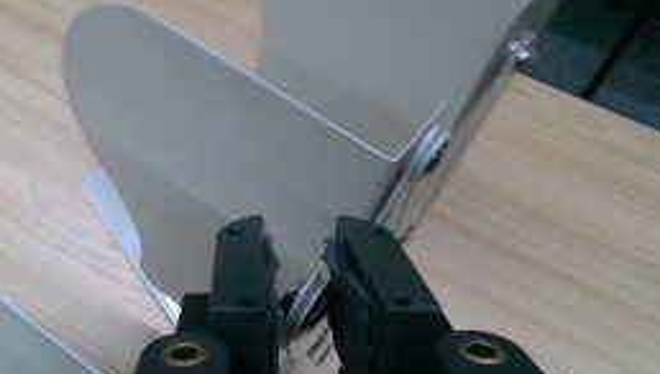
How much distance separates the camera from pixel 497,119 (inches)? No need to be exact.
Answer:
roughly 14 in
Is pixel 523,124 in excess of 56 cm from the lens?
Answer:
no
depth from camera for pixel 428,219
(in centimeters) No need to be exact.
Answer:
roughly 30 cm
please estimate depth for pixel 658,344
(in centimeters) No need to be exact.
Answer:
roughly 28 cm
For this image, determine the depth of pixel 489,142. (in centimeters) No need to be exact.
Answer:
roughly 35 cm
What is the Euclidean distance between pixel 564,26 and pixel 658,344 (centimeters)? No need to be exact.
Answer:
roughly 160 cm
